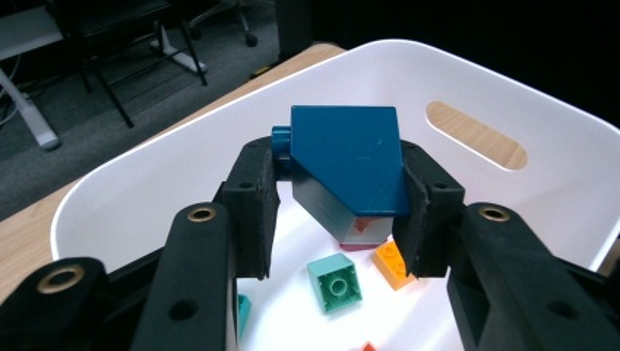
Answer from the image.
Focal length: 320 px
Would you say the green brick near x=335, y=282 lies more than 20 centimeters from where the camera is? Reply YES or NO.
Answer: YES.
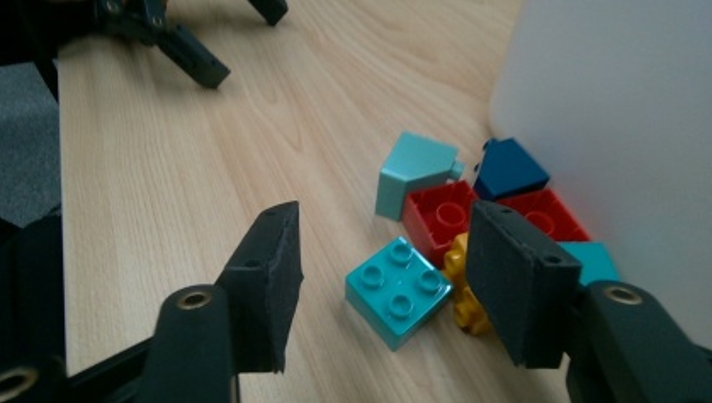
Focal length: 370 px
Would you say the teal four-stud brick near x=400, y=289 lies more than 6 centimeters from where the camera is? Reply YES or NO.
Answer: YES.
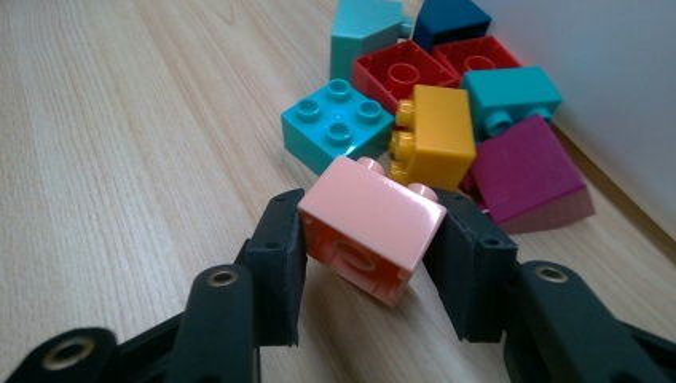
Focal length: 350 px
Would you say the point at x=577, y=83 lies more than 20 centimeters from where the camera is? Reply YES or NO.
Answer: NO.
